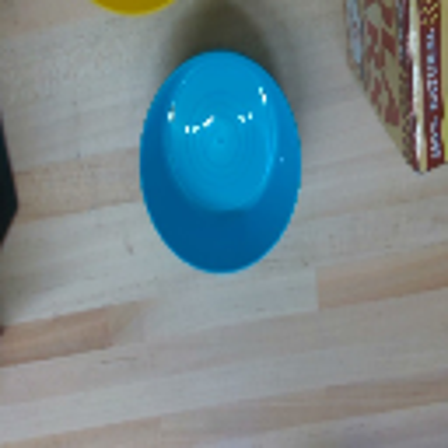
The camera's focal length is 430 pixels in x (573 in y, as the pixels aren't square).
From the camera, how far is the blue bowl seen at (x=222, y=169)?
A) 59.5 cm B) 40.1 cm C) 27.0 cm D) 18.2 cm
B) 40.1 cm
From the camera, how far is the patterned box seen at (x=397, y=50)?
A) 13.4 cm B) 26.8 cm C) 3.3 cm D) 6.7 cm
B) 26.8 cm
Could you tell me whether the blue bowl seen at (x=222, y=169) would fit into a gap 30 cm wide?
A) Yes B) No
A) Yes
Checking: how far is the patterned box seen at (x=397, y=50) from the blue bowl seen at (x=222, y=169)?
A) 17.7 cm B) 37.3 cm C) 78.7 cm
A) 17.7 cm
